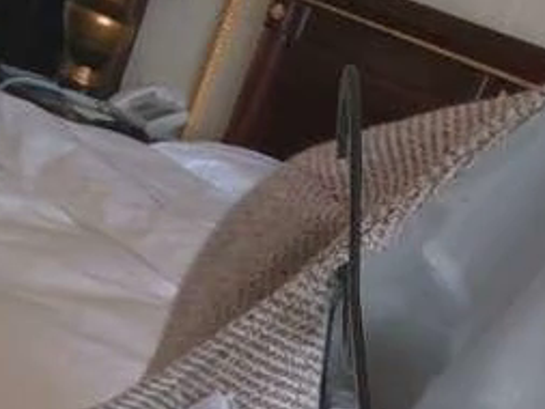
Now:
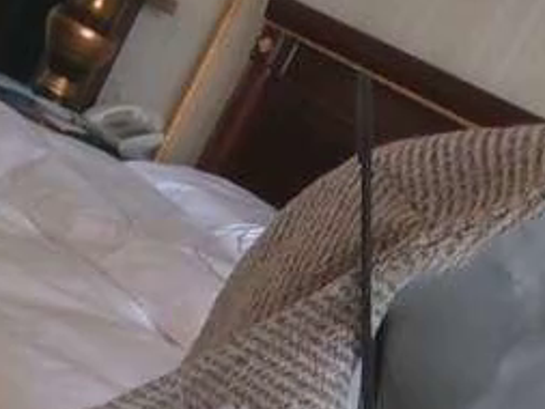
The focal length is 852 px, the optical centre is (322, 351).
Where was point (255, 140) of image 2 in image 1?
[277, 107]
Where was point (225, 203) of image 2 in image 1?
[251, 173]
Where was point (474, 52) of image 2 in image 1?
out of view
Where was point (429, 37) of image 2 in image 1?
out of view
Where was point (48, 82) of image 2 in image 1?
[72, 73]
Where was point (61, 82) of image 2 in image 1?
[84, 72]
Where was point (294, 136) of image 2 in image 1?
[315, 99]
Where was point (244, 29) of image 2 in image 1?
out of view
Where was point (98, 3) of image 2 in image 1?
out of view
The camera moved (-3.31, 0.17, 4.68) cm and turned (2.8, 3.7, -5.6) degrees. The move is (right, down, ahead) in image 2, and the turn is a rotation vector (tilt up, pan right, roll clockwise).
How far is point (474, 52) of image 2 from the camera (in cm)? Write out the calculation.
In image 1: out of view, so can't triangulate
Estimated depth ~ 210.5 cm
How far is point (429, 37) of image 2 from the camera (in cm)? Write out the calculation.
In image 1: out of view, so can't triangulate
Estimated depth ~ 217.8 cm
